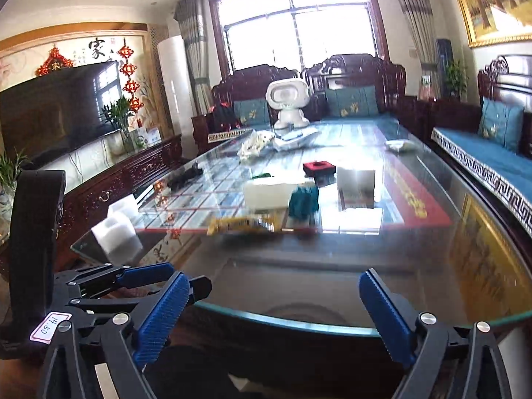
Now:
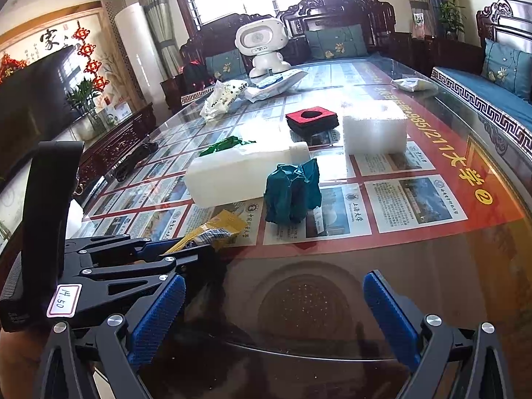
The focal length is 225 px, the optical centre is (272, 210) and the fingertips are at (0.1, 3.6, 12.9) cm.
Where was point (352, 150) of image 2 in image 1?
[341, 188]
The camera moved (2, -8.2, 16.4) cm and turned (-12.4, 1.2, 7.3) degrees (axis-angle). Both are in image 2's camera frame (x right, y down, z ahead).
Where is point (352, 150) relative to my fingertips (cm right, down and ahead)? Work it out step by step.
Same point in image 1: (341, 188)
Lens distortion: too large to triangulate
Depth by eye ≈ 26.3 cm
Right of the camera ≈ 10.0 cm
Down from the camera ≈ -7.5 cm
From the fingertips = (right, down, depth) - fingertips = (10.0, -7.5, 26.3) - (0.1, 3.6, 12.9) = (9.9, -11.1, 13.4) cm
Between the fingers? no
